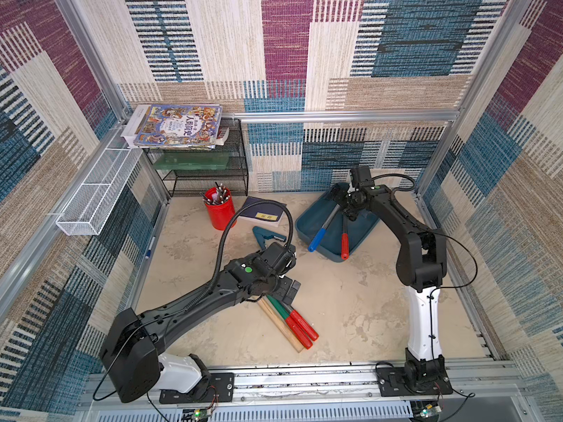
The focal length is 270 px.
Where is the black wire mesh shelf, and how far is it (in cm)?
(235, 175), 118.2 cm
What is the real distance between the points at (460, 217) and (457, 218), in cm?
1.3
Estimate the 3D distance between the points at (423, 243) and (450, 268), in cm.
53.4
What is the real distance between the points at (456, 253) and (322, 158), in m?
0.649
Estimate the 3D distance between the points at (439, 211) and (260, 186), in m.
0.788
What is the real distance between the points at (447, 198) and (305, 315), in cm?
74.4
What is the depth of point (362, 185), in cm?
82.2
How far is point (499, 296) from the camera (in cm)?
83.5
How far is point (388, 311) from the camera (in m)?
0.888
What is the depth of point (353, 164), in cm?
116.5
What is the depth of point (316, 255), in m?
1.030
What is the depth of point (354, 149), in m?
1.112
